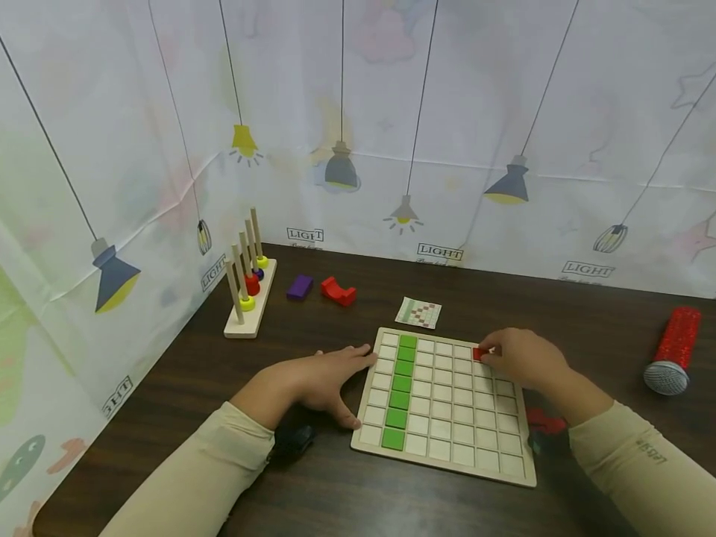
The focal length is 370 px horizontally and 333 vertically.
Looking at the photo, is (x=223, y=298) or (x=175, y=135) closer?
(x=175, y=135)

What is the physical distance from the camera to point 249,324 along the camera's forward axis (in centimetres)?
61.3

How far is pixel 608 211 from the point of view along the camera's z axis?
2.011 feet

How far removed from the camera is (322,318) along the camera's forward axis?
0.648 meters

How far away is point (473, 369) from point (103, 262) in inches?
19.91

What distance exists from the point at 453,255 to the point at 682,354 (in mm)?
398

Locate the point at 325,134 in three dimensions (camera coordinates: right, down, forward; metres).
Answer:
(-0.056, -0.259, 0.638)

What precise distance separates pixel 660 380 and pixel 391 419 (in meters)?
0.385

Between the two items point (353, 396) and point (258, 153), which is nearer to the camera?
point (353, 396)

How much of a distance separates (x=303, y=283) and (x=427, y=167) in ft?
1.057

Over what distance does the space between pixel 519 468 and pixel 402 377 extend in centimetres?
18.5

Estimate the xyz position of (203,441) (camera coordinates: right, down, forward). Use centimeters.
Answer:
(-15.3, 19.0, 36.4)

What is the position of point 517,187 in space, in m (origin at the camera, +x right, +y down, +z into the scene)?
(0.267, -0.151, 0.613)

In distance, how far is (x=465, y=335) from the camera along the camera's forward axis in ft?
1.997

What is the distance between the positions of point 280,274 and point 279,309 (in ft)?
0.412

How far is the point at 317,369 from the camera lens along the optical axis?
42.6cm

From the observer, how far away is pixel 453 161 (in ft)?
2.013

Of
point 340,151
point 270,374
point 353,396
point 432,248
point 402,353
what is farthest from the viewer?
point 432,248

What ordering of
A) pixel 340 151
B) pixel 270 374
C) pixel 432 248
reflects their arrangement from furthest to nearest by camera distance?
pixel 432 248 > pixel 340 151 > pixel 270 374

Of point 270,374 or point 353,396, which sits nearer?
point 270,374

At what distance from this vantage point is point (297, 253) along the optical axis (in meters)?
0.819

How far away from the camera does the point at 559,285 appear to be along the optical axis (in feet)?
2.416

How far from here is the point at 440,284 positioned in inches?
28.94
